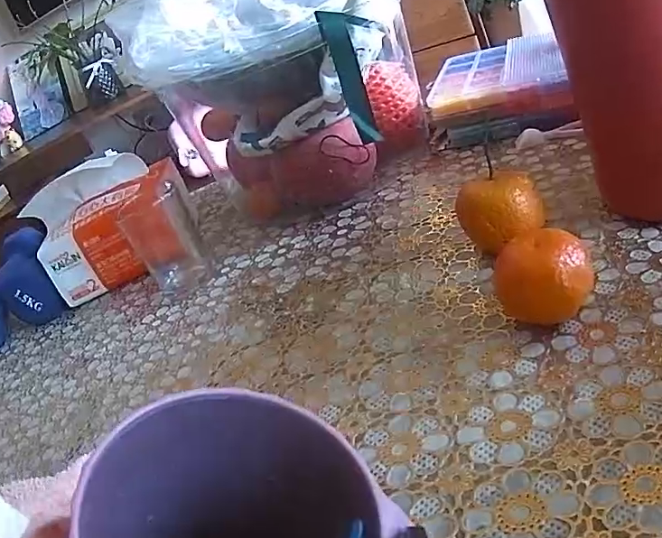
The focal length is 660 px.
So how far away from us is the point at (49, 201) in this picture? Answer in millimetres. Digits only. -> 587
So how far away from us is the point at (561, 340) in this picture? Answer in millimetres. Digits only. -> 308
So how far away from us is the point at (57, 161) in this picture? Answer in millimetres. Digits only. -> 1976
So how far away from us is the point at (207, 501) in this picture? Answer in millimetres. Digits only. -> 161
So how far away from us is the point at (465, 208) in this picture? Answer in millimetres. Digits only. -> 389
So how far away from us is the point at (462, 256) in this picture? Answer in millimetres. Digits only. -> 407
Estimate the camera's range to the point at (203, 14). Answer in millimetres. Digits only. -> 468
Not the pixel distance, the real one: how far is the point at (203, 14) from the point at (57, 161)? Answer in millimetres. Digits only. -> 1697
